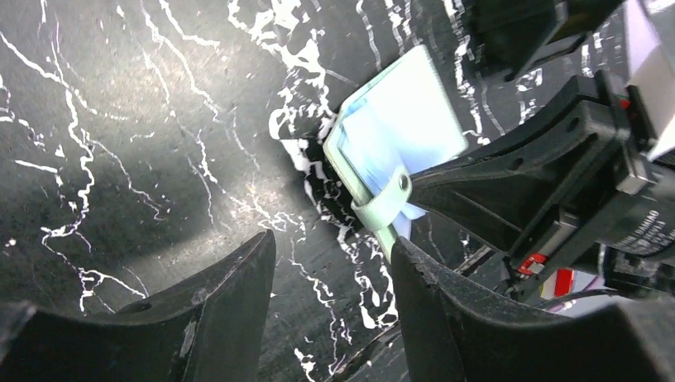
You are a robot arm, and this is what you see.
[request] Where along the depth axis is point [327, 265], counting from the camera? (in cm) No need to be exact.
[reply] Point [327, 265] sits about 28 centimetres away.
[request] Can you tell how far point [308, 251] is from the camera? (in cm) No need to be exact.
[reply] Roughly 27 centimetres.
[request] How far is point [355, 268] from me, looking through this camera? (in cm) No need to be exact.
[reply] Looks like 30 centimetres.
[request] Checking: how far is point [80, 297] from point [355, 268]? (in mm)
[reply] About 189 millimetres.
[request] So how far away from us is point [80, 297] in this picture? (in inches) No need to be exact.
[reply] Around 8 inches.
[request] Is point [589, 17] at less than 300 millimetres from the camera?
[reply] No.
